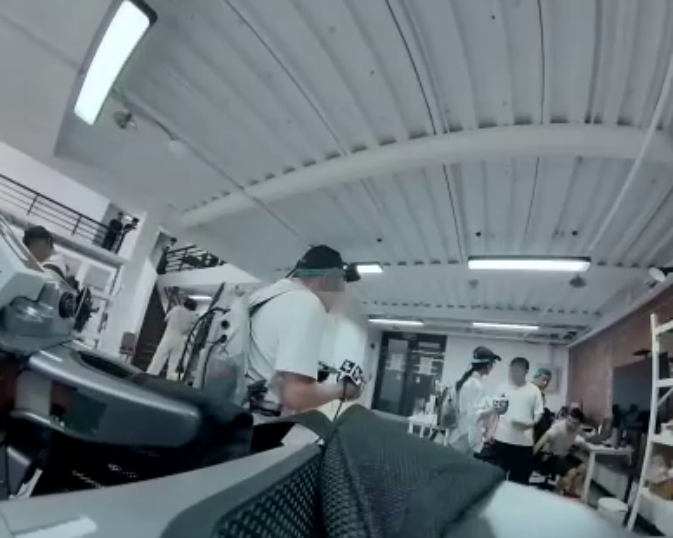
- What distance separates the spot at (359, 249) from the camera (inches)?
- 147.5 inches
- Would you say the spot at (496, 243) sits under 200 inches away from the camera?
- yes
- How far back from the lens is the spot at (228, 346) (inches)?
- 29.8 inches
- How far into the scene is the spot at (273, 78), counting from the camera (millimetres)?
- 1637 millimetres
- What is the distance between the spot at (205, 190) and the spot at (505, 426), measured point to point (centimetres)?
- 435.0 centimetres
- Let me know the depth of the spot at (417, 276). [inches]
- 160.3 inches
